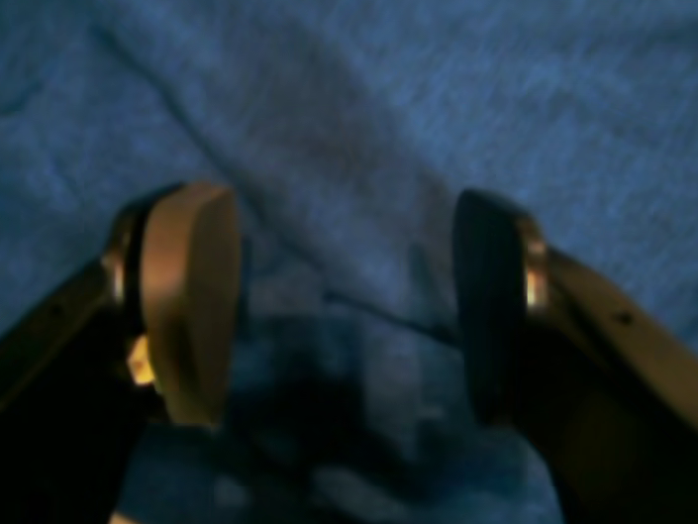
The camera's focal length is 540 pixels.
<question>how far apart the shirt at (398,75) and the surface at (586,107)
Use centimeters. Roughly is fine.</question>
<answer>5 centimeters</answer>
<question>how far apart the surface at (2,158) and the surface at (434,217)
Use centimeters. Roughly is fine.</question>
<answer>12 centimeters</answer>
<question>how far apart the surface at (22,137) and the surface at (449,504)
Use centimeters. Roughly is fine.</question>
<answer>15 centimeters</answer>
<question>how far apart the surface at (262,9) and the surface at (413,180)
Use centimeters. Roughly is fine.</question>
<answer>6 centimeters</answer>
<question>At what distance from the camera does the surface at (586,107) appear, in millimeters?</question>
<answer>155 millimeters</answer>
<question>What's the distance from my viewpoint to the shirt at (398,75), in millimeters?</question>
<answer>152 millimeters</answer>
